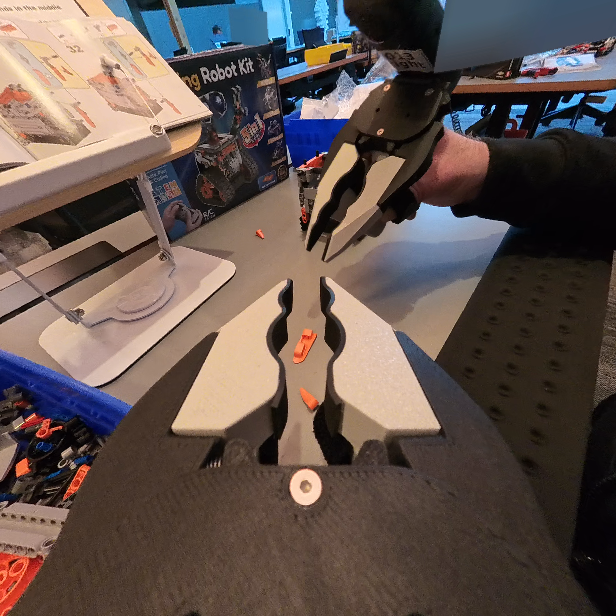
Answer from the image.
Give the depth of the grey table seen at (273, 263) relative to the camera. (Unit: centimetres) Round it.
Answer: about 38 cm
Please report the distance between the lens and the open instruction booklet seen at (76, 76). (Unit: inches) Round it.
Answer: about 10 in
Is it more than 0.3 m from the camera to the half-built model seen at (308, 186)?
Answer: yes
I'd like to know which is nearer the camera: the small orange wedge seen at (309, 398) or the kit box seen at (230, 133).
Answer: the small orange wedge
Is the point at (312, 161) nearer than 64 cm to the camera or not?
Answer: yes
